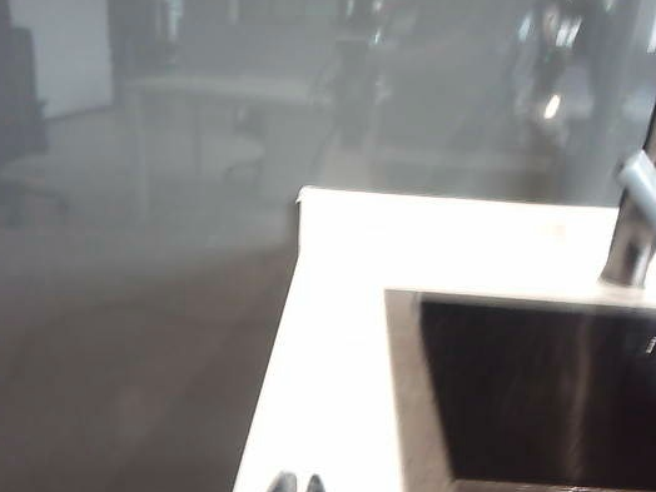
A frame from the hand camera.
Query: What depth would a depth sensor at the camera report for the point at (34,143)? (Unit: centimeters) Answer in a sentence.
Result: The point at (34,143) sits about 62 cm away.
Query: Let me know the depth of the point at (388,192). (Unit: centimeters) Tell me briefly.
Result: About 63 cm from the camera.
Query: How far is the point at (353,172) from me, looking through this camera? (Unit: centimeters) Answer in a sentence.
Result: The camera is 62 cm from the point at (353,172).
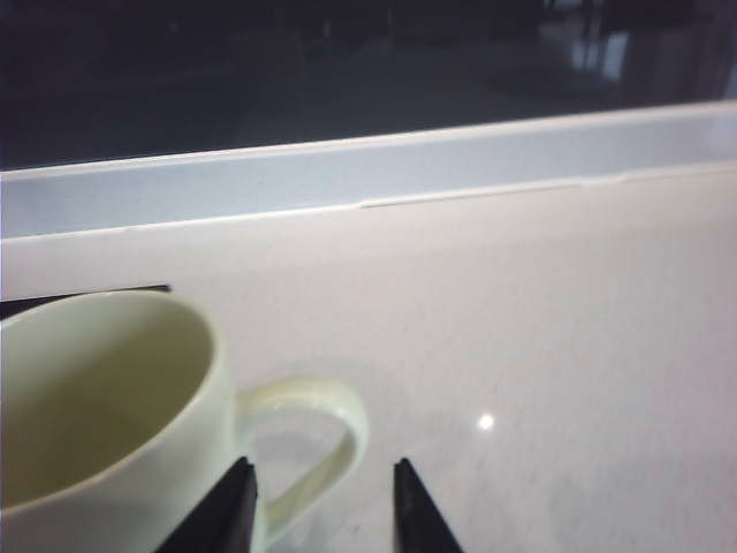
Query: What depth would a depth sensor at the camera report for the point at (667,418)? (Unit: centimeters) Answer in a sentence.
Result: The point at (667,418) sits about 23 cm away.
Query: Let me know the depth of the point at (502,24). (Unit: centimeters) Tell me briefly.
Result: About 41 cm from the camera.
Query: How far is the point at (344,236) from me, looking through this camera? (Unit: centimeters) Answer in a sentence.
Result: The camera is 41 cm from the point at (344,236).
